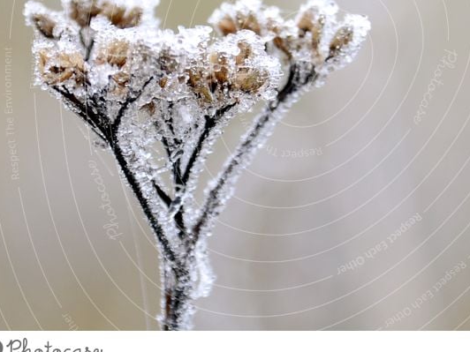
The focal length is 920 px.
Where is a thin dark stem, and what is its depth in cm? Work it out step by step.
Location: (119, 156)
Opposite edges: (64, 89), (174, 260)
Size in pixels = sqrt((174 - 64)^2 + (260 - 89)^2) = 203 px
True size: about 2.5 cm
Depth = focal length * true size / size in pixels = 920 * 2.5 / 203 = 11.3 cm
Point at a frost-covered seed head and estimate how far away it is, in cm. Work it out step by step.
Location: (300, 31)
Opposite edges: (214, 13), (360, 43)
Size in pixels = sqrt((360 - 214)^2 + (43 - 13)^2) = 149 px
True size: about 2.0 cm
Depth = focal length * true size / size in pixels = 920 * 2.0 / 149 = 12.3 cm
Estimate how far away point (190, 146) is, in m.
0.117
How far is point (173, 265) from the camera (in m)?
0.118
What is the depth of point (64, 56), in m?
0.106
